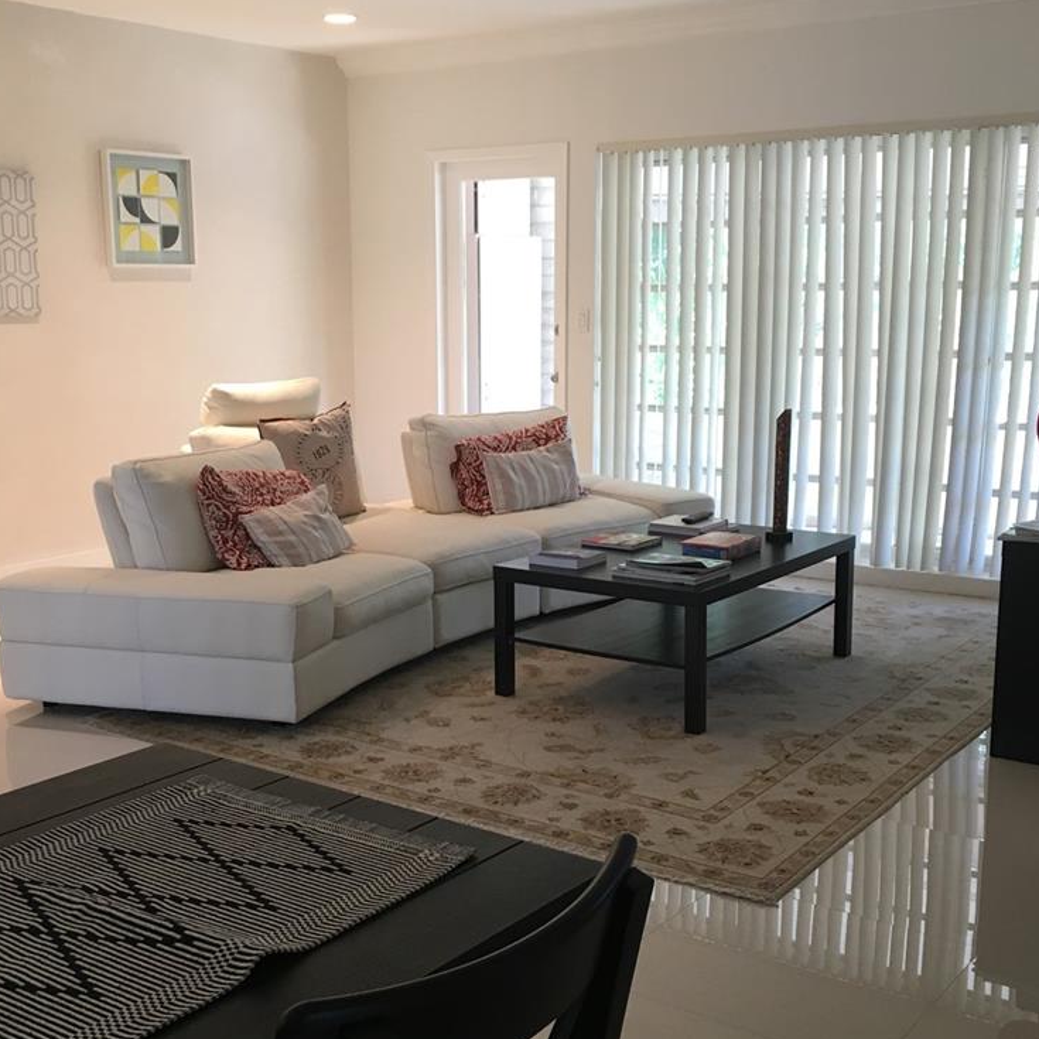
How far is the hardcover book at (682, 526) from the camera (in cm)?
533.8
